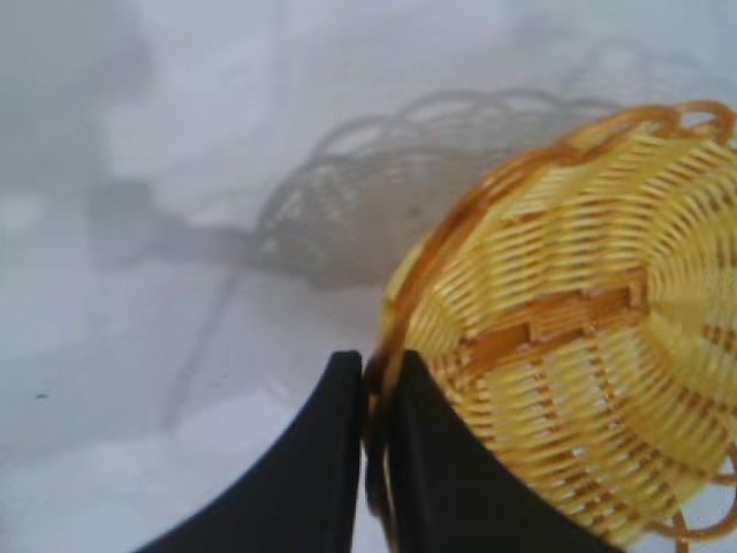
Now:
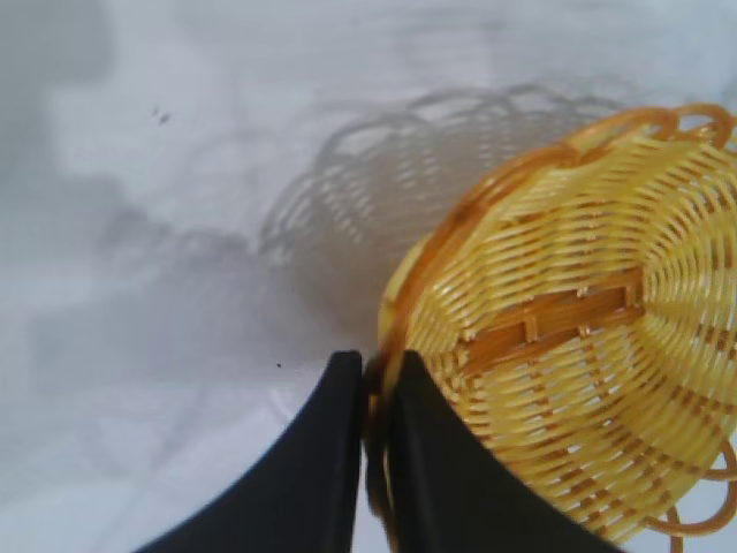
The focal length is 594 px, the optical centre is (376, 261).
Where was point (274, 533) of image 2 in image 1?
on the gripper
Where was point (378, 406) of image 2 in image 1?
on the gripper
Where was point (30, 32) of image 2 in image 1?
[288, 219]
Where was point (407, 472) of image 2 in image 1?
on the gripper
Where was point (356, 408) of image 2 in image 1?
on the gripper
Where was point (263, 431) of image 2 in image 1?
hidden
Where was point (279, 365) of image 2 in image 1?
hidden
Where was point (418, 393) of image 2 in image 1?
on the gripper
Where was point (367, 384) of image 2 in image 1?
on the gripper
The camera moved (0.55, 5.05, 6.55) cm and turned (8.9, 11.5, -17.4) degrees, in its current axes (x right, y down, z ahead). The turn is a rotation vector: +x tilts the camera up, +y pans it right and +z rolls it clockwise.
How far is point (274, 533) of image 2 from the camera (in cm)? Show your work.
In image 1: it moves with the camera, so can't triangulate
Estimated depth ~ 6.3 cm
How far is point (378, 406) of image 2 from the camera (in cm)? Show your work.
In image 1: it moves with the camera, so can't triangulate
Estimated depth ~ 10.4 cm
